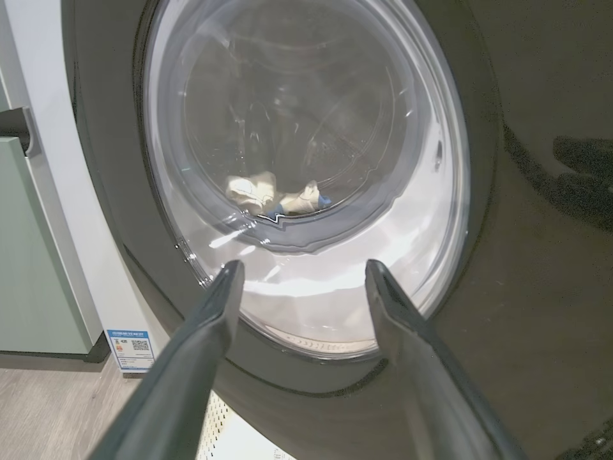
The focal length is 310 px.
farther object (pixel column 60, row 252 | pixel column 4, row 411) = pixel column 4, row 411
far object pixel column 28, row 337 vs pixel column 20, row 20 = pixel column 28, row 337
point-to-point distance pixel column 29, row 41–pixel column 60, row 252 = 27.7 cm
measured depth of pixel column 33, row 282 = 45.5 cm
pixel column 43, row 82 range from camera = 31.5 cm
